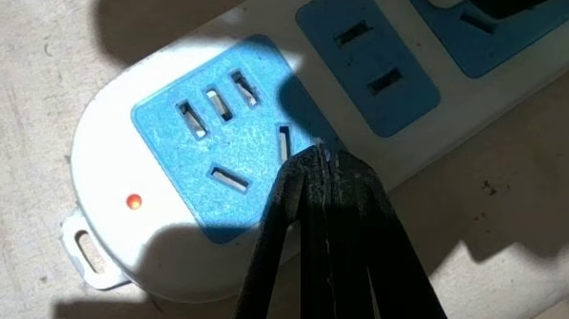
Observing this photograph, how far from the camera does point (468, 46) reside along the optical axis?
147 millimetres

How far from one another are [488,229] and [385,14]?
0.068m

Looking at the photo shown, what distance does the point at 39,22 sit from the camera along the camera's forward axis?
16.1 centimetres

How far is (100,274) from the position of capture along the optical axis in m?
0.153

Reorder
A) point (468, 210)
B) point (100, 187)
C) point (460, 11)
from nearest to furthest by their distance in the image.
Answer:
point (100, 187)
point (460, 11)
point (468, 210)

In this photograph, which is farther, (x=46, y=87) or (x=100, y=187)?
(x=46, y=87)

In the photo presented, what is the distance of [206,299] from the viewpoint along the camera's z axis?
0.432ft

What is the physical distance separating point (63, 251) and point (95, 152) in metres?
0.038

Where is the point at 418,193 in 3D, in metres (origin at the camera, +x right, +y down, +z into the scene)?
(0.036, 0.009, 0.169)

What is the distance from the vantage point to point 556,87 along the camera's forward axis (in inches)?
6.99

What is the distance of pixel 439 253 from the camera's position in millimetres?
169

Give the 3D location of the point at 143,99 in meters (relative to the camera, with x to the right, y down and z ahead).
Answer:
(-0.030, -0.012, 0.132)

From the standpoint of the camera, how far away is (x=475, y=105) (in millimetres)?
145

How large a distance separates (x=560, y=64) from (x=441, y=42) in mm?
30

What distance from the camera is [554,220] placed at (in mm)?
176

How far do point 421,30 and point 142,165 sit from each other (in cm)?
7.0

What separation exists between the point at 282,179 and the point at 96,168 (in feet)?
0.128

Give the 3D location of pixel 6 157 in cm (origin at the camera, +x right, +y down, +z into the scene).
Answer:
(-6.9, 0.0, 15.4)

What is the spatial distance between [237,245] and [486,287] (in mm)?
80

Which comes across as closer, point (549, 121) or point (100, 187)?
point (100, 187)

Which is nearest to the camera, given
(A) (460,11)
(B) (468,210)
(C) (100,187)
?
(C) (100,187)

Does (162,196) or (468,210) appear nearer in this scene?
(162,196)

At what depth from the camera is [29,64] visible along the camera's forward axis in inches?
6.24
